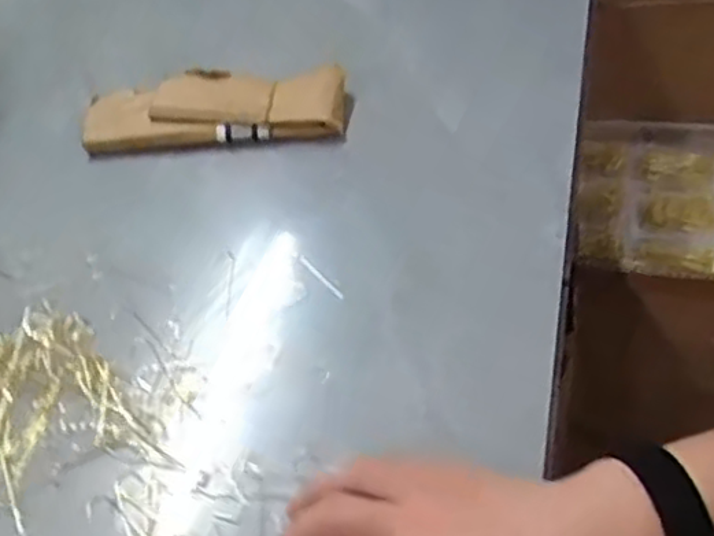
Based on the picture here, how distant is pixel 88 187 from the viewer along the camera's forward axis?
2.018 ft

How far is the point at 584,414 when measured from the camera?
743 millimetres

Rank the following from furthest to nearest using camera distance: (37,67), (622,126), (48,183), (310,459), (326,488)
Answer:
1. (622,126)
2. (37,67)
3. (48,183)
4. (310,459)
5. (326,488)

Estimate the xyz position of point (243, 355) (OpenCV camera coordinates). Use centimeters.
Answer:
(-6.7, 5.2, 49.2)

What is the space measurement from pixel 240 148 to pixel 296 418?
0.793 ft

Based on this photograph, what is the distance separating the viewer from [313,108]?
0.622m

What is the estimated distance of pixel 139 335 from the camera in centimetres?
51.3

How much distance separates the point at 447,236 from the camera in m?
0.538

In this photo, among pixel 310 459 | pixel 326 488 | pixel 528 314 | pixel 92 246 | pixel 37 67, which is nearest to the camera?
pixel 326 488

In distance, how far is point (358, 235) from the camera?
544 mm

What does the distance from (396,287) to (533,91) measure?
224mm

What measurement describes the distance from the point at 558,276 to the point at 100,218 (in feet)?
1.044

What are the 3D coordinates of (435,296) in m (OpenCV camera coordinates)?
(0.049, 0.018, 0.516)

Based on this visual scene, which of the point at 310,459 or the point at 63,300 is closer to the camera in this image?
the point at 310,459

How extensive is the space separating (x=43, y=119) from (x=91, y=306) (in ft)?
0.726

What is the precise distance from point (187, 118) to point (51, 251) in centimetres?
14.4

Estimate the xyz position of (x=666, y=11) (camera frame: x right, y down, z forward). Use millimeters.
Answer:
(312, -258, 822)

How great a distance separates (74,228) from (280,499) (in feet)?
0.868

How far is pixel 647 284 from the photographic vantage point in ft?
2.000

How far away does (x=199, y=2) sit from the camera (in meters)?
0.795

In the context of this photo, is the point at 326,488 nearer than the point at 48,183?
Yes

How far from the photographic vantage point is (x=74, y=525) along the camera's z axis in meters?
0.427
